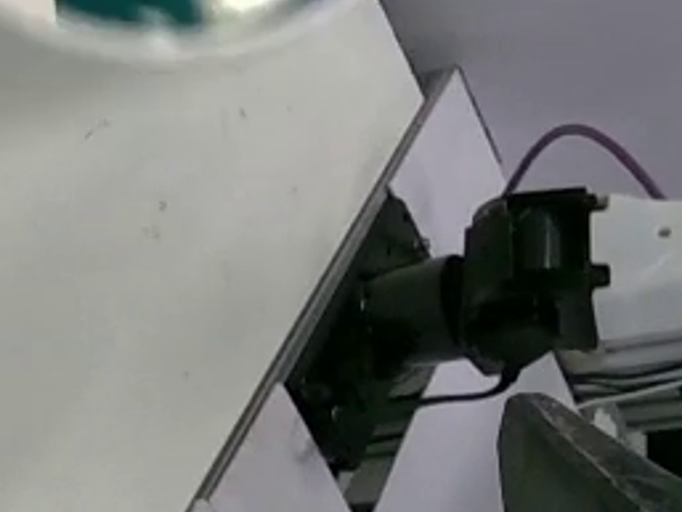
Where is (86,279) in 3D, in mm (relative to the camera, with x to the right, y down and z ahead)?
(-109, 10, 440)

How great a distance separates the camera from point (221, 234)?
1.748 feet

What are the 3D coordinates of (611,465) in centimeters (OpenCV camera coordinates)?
(2.9, 2.2, 11.2)

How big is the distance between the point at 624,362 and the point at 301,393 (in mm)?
451

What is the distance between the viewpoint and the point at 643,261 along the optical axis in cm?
53.4

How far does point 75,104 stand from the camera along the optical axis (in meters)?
0.46

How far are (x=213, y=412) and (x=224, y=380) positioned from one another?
0.02 m

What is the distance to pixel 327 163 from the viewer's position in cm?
64.7

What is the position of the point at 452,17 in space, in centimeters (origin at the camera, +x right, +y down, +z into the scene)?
(8.5, -18.5, 82.6)

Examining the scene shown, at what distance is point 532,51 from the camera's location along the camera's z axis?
82.6 cm

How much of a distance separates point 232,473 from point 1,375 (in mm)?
146

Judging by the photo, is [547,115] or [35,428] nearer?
[35,428]

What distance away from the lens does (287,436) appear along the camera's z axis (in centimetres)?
54.4

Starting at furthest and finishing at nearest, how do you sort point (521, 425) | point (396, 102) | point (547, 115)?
point (547, 115) → point (396, 102) → point (521, 425)

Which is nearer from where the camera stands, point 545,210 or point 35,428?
point 35,428

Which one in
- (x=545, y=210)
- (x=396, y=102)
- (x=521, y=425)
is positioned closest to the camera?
(x=521, y=425)

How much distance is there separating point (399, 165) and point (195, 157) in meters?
0.23

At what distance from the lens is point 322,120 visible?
2.141ft

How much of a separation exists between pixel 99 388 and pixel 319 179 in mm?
242

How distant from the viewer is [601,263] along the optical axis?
1.768ft

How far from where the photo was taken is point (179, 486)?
0.46 metres

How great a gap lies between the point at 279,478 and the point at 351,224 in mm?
189

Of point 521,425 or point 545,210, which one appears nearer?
point 521,425
